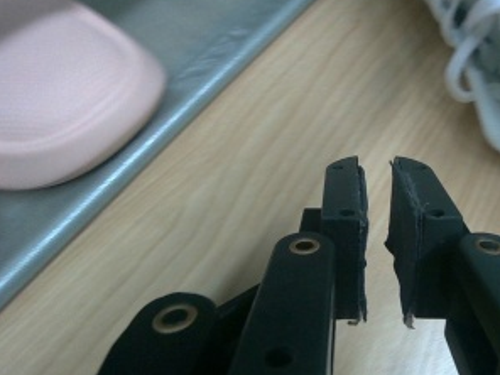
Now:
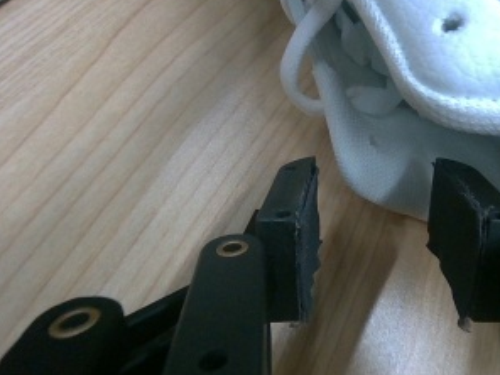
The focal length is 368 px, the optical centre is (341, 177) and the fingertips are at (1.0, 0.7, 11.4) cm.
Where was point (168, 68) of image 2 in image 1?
[361, 77]
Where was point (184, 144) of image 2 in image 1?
[376, 121]
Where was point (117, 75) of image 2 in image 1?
[333, 82]
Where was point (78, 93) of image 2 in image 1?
[315, 92]
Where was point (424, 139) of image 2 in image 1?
out of view
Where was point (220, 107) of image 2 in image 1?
[395, 100]
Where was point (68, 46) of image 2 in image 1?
[306, 64]
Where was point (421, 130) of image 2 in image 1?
out of view
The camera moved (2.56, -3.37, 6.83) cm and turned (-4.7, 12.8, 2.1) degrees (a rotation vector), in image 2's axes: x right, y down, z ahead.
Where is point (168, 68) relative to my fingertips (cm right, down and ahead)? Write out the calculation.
Same point in image 1: (361, 77)
Lens distortion: small
With the camera's turn undone = (361, 77) rotated by (4.7, -12.8, -2.1) degrees = (273, 43)
Parallax in x = 273 − 168 = 105 px
Pixels from centre = 273 − 341 = -68 px
Depth = (focal length × move right − pixels from centre × move ahead) ÷ parallax = (368 × 2.56 − (-68) × 6.83) ÷ 105 = (942.08 − (-464.44)) ÷ 105 = 1406.52 ÷ 105 = 13.4 cm
Right of the camera = (x − centre x) × depth ÷ focal length = (168 − 341) × 13.4 ÷ 368 = -6.3 cm
Down from the camera = (y − centre y) × depth ÷ focal length = (68 − 177) × 13.4 ÷ 368 = -4.0 cm
Offset = (right, down, depth) − fingertips = (-6.3, -4.0, 13.4) − (1.0, 0.7, 11.4) = (-7.3, -4.7, 2.0) cm
Between the fingers? no
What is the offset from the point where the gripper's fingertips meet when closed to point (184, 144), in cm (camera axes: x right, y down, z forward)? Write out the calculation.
Same point in image 1: (376, 121)
Lens distortion: small
With the camera's turn undone = (376, 121) rotated by (4.7, -12.8, -2.1) degrees = (291, 89)
Parallax in x = 291 − 184 = 107 px
Pixels from centre = 291 − 341 = -50 px
Depth = (focal length × move right − pixels from centre × move ahead) ÷ parallax = (368 × 2.56 − (-50) × 6.83) ÷ 107 = (942.08 − (-341.5)) ÷ 107 = 1283.58 ÷ 107 = 12.0 cm
Right of the camera = (x − centre x) × depth ÷ focal length = (184 − 341) × 12.0 ÷ 368 = -5.1 cm
Down from the camera = (y − centre y) × depth ÷ focal length = (144 − 177) × 12.0 ÷ 368 = -1.1 cm
Offset = (right, down, depth) − fingertips = (-5.1, -1.1, 12.0) − (1.0, 0.7, 11.4) = (-6.1, -1.8, 0.6) cm
Between the fingers? no
